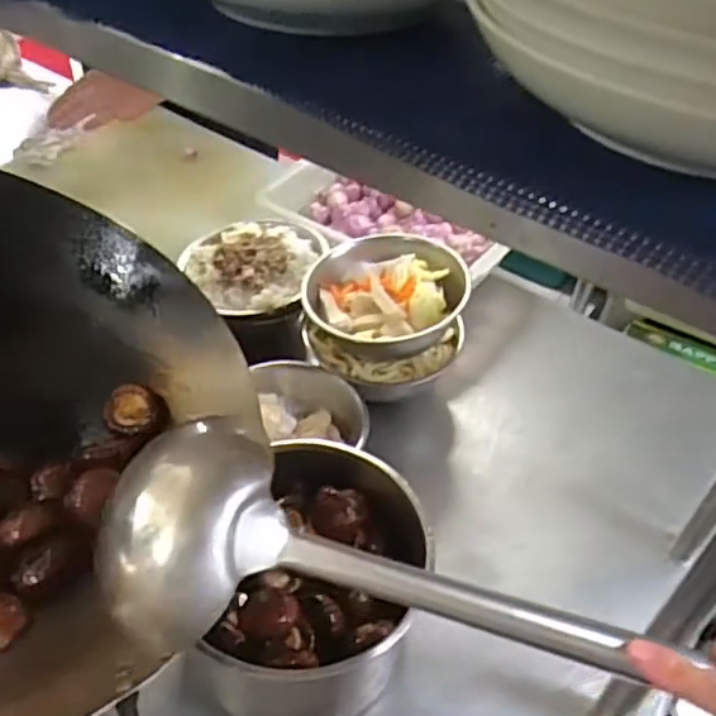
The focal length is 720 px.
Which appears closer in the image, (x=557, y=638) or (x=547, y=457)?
(x=557, y=638)

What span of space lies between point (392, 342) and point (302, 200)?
34.7 cm

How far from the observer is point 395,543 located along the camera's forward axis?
60.9 cm

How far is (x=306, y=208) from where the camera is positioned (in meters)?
0.961

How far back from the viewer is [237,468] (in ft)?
1.374

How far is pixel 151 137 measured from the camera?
109.7cm

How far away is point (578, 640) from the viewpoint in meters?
0.364

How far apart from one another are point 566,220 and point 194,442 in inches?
10.48

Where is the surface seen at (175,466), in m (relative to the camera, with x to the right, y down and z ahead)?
(-0.110, 0.065, 0.433)

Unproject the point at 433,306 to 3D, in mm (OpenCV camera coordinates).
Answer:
(76, -52, 730)

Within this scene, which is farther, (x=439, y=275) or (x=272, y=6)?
(x=439, y=275)

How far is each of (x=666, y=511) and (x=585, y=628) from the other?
36.4 cm

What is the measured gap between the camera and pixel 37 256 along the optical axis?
57.5 centimetres

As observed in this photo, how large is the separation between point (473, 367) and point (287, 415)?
232 mm

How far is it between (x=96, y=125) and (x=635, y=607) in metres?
0.936

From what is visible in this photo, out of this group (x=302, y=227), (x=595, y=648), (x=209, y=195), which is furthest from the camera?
(x=209, y=195)

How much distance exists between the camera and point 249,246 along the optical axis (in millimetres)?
801

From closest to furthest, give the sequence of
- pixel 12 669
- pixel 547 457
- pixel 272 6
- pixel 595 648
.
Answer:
pixel 595 648 → pixel 12 669 → pixel 272 6 → pixel 547 457

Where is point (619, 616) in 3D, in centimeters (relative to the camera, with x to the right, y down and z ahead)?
(20.2, 20.0, 55.8)

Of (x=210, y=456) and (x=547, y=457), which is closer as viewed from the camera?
(x=210, y=456)

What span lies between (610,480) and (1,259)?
577mm

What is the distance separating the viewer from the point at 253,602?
0.521m

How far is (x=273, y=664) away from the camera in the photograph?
484 mm
